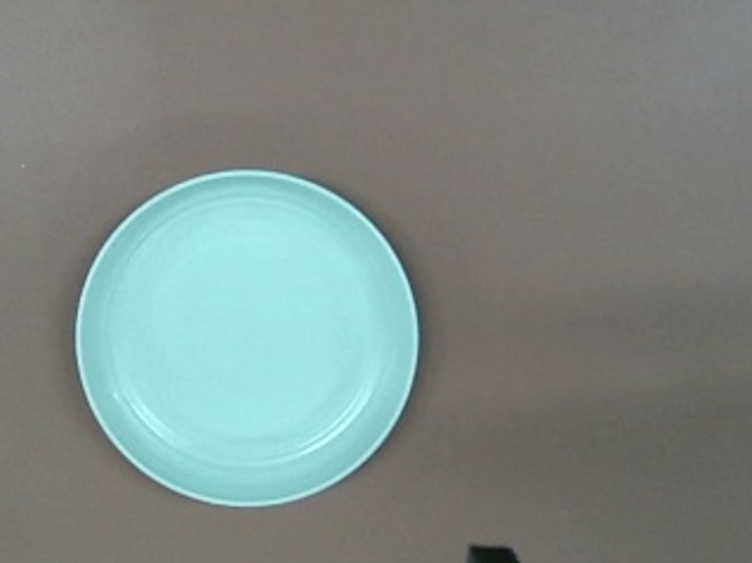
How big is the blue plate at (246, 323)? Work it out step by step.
True size ≈ 19.7 cm
Opposite edges: (76, 338), (416, 338)
Size in pixels = 416 - 76 = 340 px
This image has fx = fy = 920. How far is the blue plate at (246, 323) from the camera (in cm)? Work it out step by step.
Distance from the camera = focal length × true size / size in pixels = 920 × 19.7 / 340 = 53.3 cm
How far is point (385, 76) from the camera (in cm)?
53.6
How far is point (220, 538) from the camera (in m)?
0.57
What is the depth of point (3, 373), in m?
0.56
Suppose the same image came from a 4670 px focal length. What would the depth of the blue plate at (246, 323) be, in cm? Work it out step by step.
Distance from the camera = focal length × true size / size in pixels = 4670 × 19.7 / 340 = 270.6 cm
